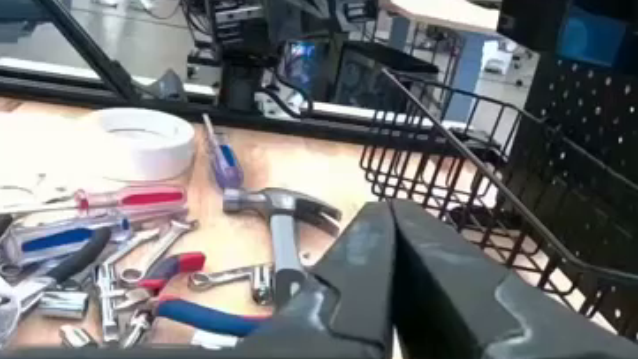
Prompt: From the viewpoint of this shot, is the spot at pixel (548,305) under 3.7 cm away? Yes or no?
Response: No.

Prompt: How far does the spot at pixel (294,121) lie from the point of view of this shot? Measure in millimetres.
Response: The camera is 743 mm from the spot at pixel (294,121).

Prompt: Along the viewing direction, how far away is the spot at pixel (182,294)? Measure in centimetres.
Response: Maybe 39.5 cm.

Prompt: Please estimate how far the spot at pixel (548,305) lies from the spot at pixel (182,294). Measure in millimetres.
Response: I'd say 354 mm.

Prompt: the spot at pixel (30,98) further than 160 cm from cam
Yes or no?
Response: No.

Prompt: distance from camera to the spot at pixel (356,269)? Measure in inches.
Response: Depth: 3.0 in.

